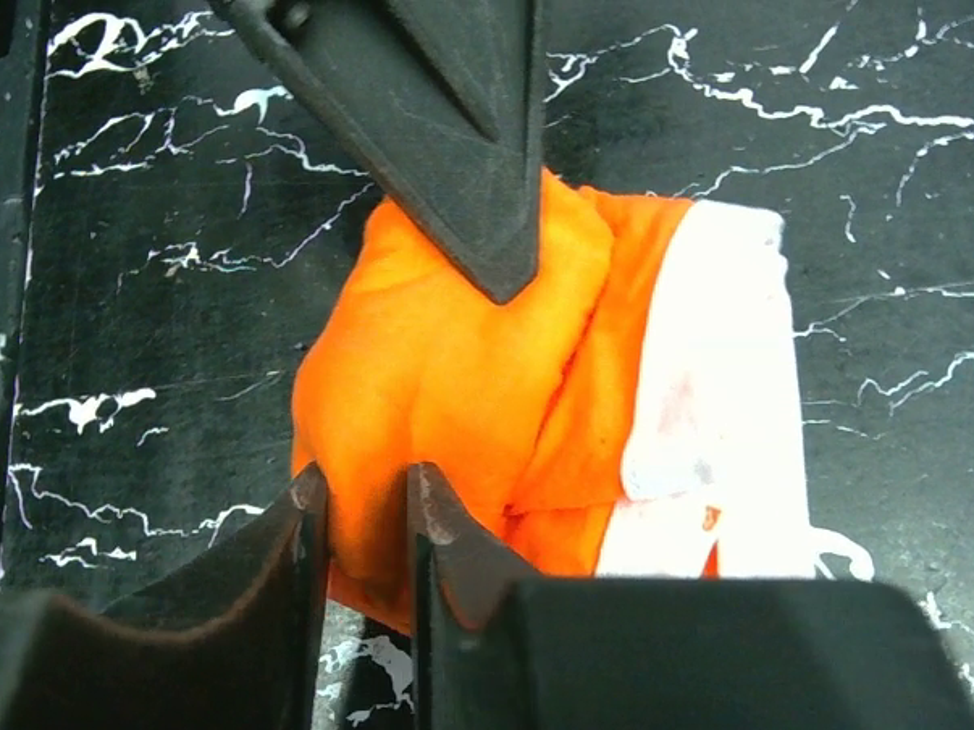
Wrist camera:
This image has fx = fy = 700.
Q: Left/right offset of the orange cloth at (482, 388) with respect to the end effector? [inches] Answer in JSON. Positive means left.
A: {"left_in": -1.0}
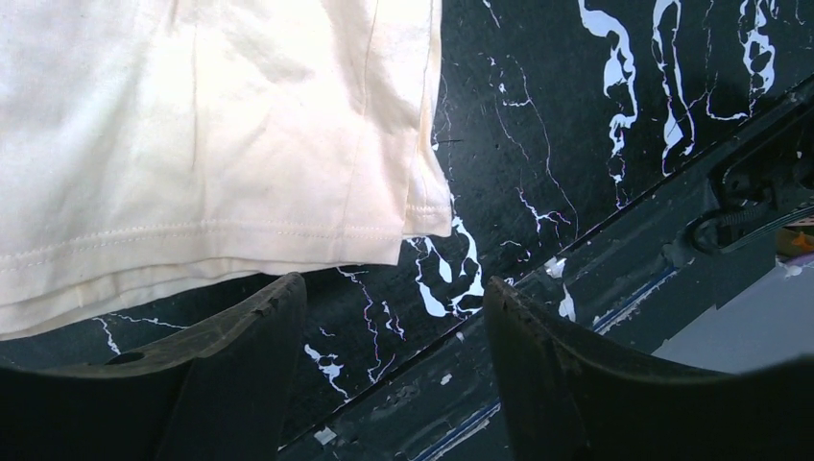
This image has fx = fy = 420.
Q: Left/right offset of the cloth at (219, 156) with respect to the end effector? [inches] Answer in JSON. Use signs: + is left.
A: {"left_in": 2.7}
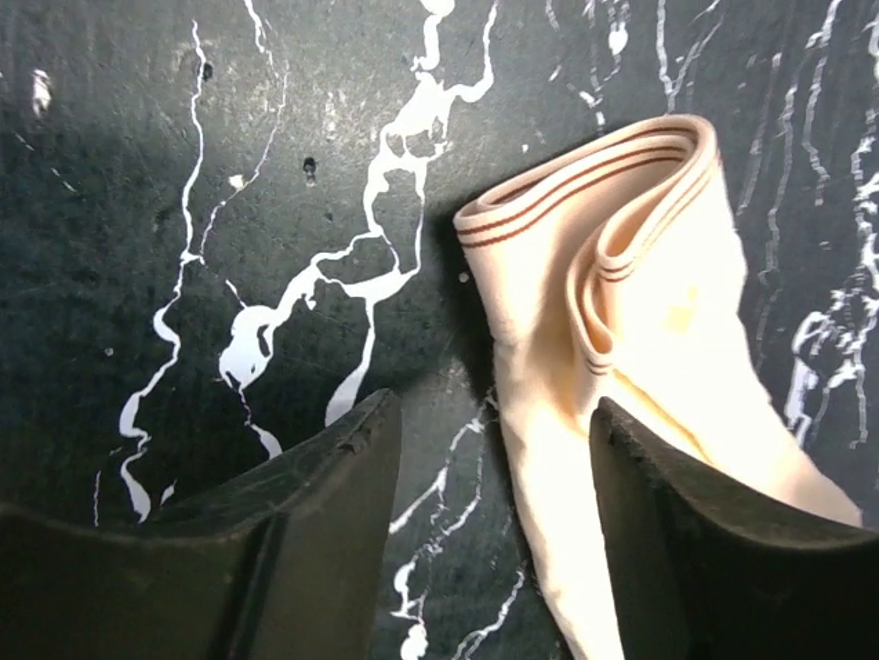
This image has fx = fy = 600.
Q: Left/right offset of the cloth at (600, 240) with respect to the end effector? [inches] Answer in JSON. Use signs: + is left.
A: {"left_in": -1.0}
